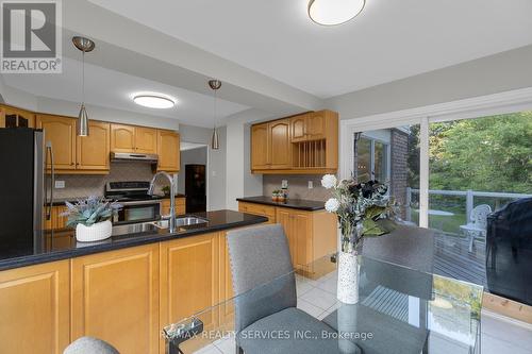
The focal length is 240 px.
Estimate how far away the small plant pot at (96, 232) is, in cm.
146.5
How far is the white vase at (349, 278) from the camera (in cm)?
126.6
